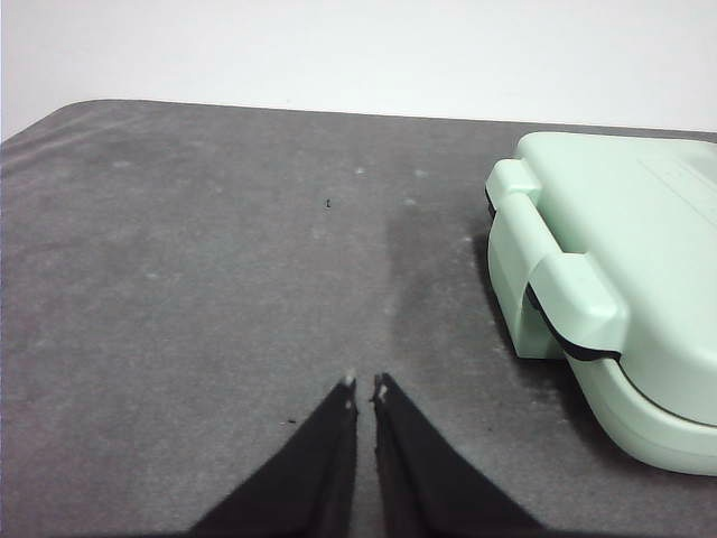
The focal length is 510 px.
[INFO] shallower of the point at column 332, row 253 and the point at column 50, row 339: point at column 50, row 339
[INFO] the point at column 143, row 295 observed depth (centimetres): 33.7
[INFO] range to the point at column 12, row 119 (centimetres): 68.8
[INFO] depth reading for the point at column 333, row 36 (centimetres): 64.3
[INFO] the point at column 617, row 98 distance from viewpoint (centimetres): 69.4
